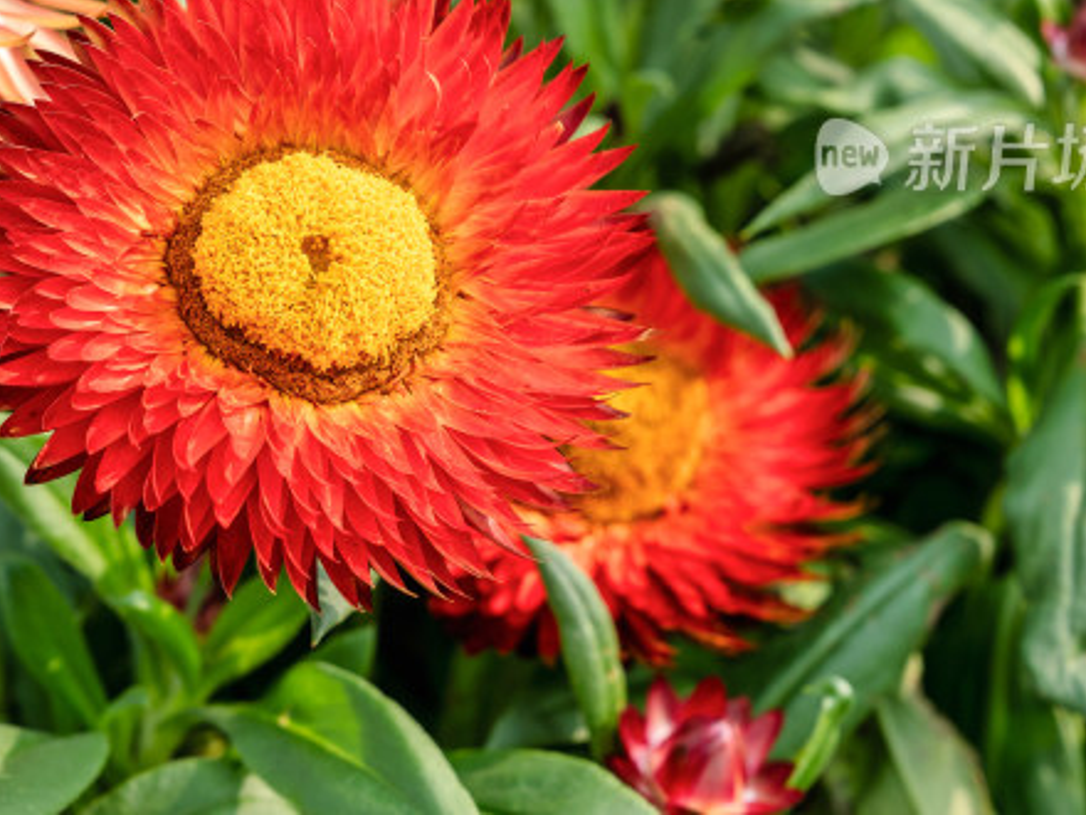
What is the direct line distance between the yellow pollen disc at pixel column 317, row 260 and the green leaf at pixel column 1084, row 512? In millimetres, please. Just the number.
104
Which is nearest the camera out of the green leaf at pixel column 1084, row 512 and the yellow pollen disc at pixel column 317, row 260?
yellow pollen disc
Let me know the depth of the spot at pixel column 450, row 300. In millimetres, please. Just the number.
239
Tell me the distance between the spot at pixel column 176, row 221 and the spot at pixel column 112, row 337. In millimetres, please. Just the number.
16
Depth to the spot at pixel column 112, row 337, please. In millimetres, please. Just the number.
226
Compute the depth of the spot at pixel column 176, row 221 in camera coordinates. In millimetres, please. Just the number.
238
